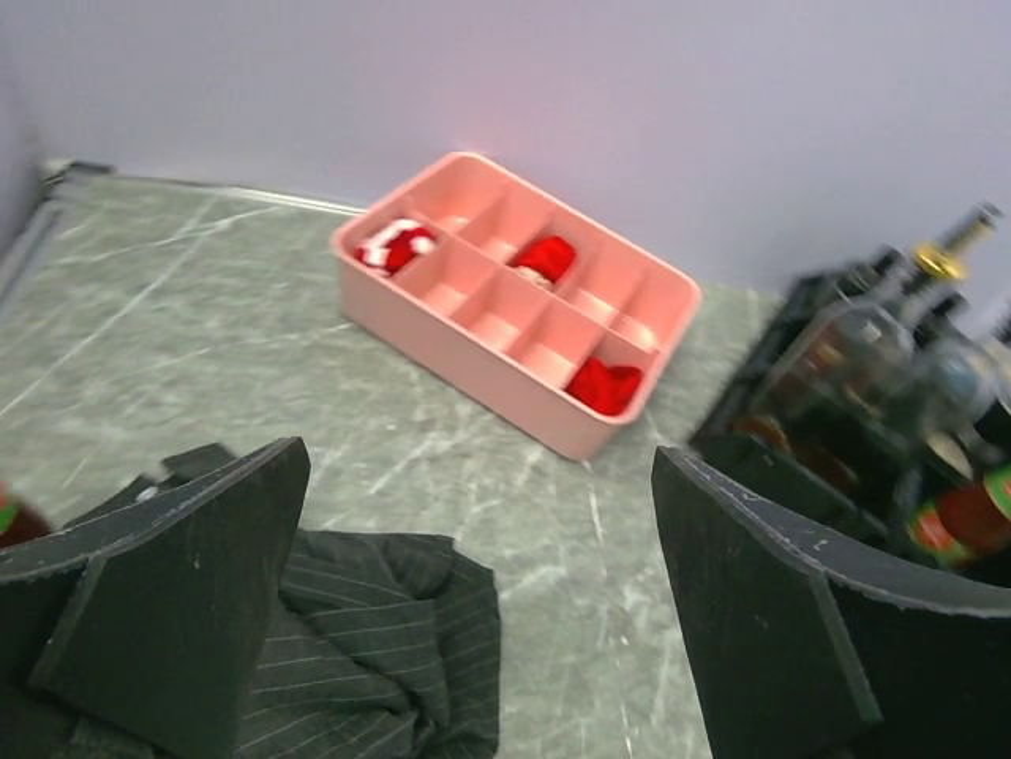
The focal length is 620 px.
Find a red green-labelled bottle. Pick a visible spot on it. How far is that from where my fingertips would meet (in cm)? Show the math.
Where the fingertips would meet: pixel (478, 457), depth ≈ 14.9 cm
Red green-labelled bottle: pixel (964, 525), depth ≈ 50.2 cm
Ahead = object depth - fingertip depth = 50.2 - 14.9 = 35.3 cm
Right of the fingertips ≈ 38.4 cm
Down from the fingertips ≈ 9.9 cm
Distance = √(ahead² + right² + down²) = √(35.3² + 38.4² + 9.9²) = 53.1 cm
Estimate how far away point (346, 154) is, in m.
0.670
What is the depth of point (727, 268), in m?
0.788
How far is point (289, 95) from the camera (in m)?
0.615
